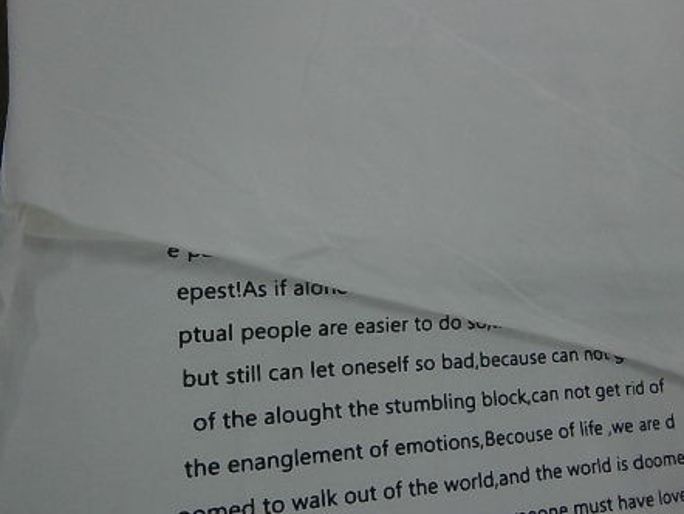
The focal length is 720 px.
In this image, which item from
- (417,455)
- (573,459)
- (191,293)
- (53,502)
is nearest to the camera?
(53,502)

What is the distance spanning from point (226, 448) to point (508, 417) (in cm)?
16.7

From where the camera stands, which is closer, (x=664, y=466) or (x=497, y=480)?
(x=497, y=480)

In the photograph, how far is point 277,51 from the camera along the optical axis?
418mm

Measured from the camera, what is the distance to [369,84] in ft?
1.422

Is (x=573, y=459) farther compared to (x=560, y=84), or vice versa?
(x=560, y=84)

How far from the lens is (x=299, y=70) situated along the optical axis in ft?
1.377

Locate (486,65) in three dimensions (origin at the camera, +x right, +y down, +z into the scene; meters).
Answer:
(0.092, -0.121, 0.465)

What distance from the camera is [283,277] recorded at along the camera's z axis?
1.292ft

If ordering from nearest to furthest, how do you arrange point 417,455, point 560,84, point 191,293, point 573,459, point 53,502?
point 53,502 → point 191,293 → point 417,455 → point 573,459 → point 560,84

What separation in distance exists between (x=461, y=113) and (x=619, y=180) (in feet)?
0.394

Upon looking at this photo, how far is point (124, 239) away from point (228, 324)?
0.070m

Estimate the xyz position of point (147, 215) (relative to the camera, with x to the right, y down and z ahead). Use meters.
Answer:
(-0.102, -0.022, 0.375)

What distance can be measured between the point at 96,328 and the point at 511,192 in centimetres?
25.9

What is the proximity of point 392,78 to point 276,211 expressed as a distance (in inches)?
4.48

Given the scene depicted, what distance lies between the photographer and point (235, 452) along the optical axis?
36.8cm

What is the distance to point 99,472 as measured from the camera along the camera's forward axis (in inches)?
13.58

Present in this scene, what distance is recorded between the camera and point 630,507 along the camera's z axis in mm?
441

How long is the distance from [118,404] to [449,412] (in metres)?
0.183

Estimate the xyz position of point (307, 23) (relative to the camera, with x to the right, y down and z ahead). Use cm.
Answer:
(-2.1, -13.7, 42.7)

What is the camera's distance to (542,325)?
17.44 inches

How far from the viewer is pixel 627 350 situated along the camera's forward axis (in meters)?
0.460
